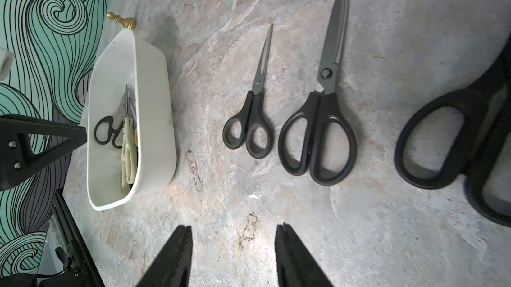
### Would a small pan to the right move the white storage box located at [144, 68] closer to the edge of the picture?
yes

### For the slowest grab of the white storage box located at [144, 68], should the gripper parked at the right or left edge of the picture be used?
right

